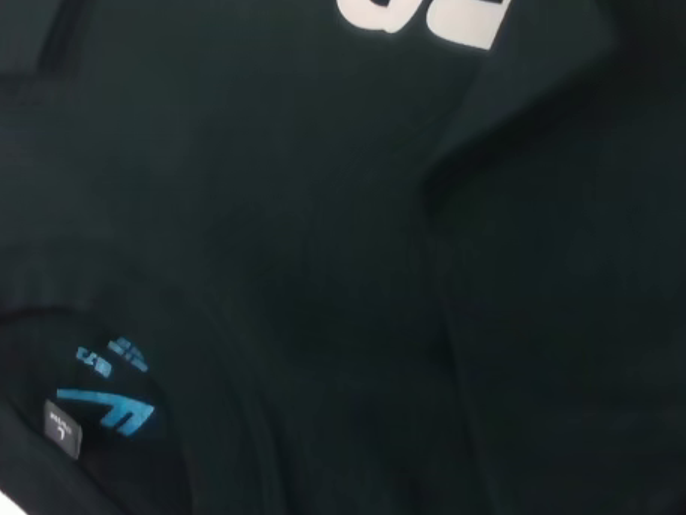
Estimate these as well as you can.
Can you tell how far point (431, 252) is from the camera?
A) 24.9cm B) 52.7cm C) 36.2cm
A

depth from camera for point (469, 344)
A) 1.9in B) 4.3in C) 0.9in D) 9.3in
D

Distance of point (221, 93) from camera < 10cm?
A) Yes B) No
B

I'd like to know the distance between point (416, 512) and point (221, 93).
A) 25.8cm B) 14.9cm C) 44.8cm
B

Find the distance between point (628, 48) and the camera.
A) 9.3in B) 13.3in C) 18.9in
A

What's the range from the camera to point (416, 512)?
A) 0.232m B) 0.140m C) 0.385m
A

